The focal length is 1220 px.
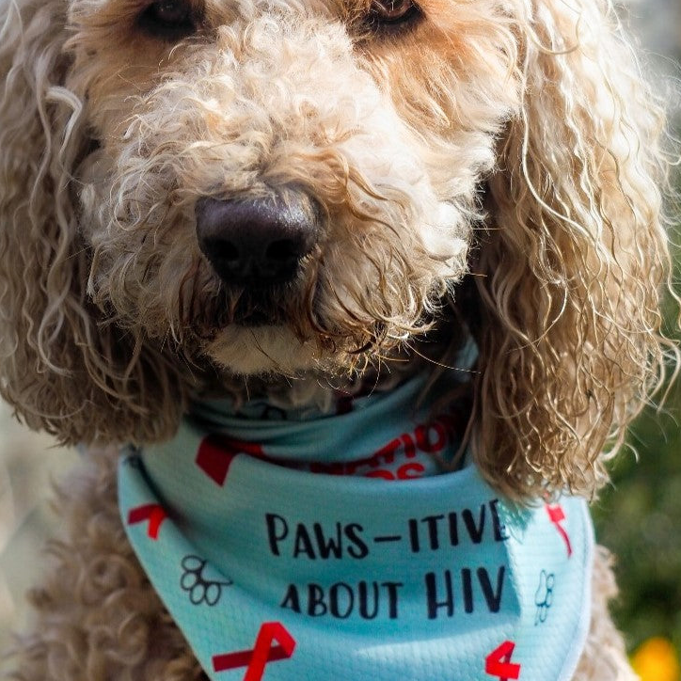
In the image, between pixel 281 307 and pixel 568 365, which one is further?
pixel 568 365

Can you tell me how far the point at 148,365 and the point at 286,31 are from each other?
0.44 meters

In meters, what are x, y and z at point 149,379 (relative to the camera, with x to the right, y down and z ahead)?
(-0.24, 0.05, 1.53)

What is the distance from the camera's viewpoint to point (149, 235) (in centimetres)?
125

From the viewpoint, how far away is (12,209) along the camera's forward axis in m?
1.52

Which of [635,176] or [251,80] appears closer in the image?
[251,80]

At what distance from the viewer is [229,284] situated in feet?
3.99

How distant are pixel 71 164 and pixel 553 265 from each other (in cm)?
60

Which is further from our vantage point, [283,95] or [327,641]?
[327,641]

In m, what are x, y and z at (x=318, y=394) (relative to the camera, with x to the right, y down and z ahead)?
(-0.03, 0.07, 1.54)

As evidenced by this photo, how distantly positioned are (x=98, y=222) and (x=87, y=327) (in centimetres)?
15

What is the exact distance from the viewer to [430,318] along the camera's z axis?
4.99 ft

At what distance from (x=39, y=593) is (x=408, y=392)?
1.87ft

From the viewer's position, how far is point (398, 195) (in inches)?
49.7

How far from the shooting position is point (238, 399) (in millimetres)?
1565

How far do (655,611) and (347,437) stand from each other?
2287 millimetres

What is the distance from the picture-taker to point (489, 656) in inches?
59.4

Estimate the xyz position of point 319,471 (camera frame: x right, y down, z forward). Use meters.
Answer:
(-0.03, 0.17, 1.57)

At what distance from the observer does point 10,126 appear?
59.3 inches

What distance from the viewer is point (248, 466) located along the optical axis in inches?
61.0

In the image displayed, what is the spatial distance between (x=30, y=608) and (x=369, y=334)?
758mm
